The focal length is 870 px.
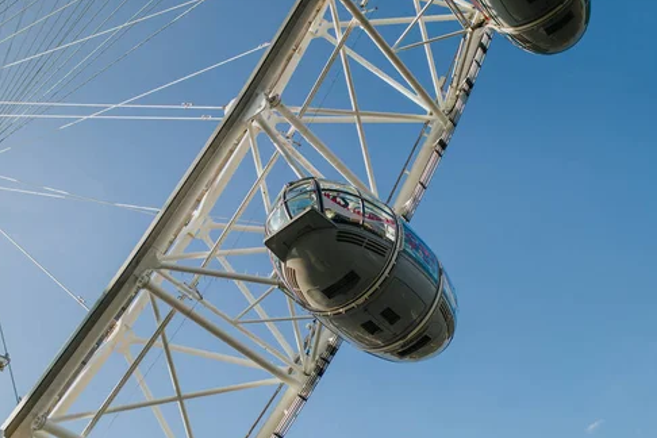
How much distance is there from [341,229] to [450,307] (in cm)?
225

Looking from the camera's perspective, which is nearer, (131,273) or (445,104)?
(131,273)

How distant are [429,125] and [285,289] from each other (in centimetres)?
548

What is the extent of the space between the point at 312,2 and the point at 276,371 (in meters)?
6.24

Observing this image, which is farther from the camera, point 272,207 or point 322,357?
point 322,357

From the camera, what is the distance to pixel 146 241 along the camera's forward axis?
13153 mm

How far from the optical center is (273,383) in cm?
1536

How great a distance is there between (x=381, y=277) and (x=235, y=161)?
5.03 meters

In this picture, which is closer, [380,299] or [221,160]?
[380,299]

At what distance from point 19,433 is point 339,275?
231 inches

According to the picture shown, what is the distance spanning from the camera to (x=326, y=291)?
11031mm

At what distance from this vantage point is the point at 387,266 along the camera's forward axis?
11.1m

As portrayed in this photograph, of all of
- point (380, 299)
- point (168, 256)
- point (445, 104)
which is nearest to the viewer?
point (380, 299)

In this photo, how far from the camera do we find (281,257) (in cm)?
1105

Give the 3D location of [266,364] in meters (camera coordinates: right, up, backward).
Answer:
(-1.04, -2.47, -14.77)

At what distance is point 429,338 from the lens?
11.9 metres

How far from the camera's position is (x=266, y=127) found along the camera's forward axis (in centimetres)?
1364

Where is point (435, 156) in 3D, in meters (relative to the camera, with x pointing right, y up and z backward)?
(1.99, 1.16, -16.12)

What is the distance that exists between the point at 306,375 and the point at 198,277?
8.85 ft

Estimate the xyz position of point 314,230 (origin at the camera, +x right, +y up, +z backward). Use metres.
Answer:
(-0.18, -0.14, -10.81)

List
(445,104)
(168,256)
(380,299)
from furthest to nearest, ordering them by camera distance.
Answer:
1. (445,104)
2. (168,256)
3. (380,299)

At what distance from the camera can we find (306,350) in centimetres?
1567

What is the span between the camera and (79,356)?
13047mm
